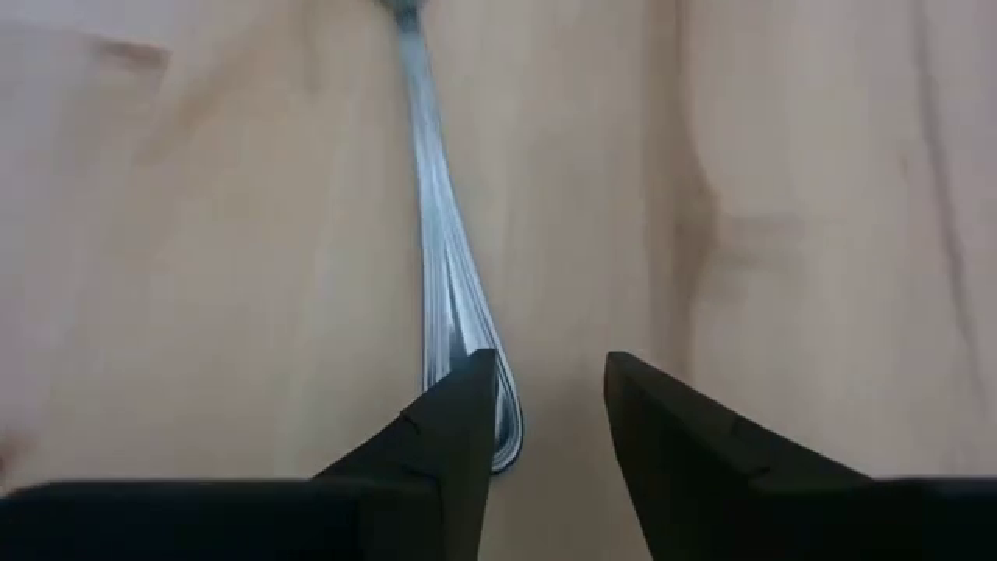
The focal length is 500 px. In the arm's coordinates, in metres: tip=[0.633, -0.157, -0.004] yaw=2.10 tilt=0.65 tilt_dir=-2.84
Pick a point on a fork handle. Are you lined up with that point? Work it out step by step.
Fork handle: pixel (452, 296)
Going straight down, the gripper lands at: (539, 374)
Error right in the image ≈ -0.021 m
Error up in the image ≈ 0.018 m
Image right, in the arm's axes = (cos(yaw), sin(yaw)) = (cos(2.10), sin(2.10)) = (-0.505, 0.863)
Image up, in the arm's axes = (-sin(yaw), cos(yaw)) = (-0.863, -0.505)
Move = error right × image right + error up × image up = -0.021 × (-0.505, 0.863) + 0.018 × (-0.863, -0.505) = (-0.005, -0.027) m
Target = tip + move = (0.633, -0.157) + (-0.005, -0.027) = (0.628, -0.184) m
Distance to move = √((-0.005)² + (-0.027)²) = 0.027 m
Lined up (within 0.02 m)? 0.027 ≥ 0.02, so no
